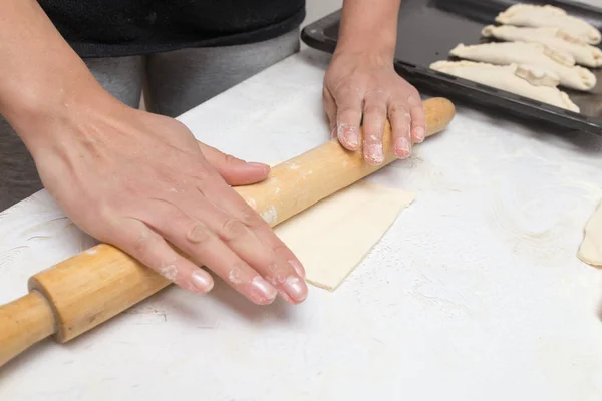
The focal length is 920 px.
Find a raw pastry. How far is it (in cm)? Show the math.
Location: (511, 80)
Opposite edges: (432, 63), (578, 107)
Size in the image = √((578 − 432)² + (107 − 63)²) = 152 px
True size ≈ 13.0 cm
Depth = focal length × true size / size in the image = 920 × 13.0 / 152 = 78.7 cm
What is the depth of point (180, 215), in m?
0.544
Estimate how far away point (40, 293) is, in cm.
52.1
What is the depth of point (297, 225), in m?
0.628
